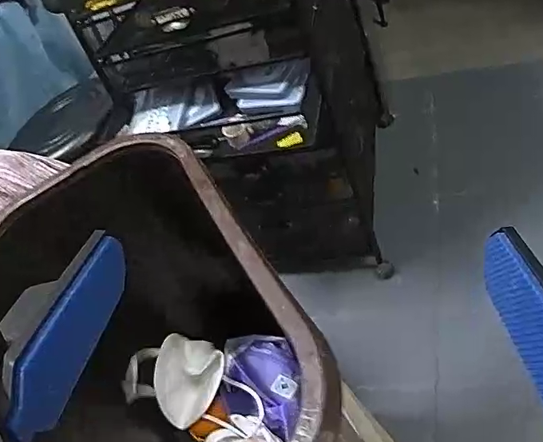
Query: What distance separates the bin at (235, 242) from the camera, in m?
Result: 0.279
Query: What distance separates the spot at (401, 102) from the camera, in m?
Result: 1.328
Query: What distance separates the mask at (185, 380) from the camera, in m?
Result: 0.495
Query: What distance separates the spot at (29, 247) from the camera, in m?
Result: 0.385
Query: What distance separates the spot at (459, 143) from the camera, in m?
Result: 1.146
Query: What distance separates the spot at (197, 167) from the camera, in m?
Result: 0.333
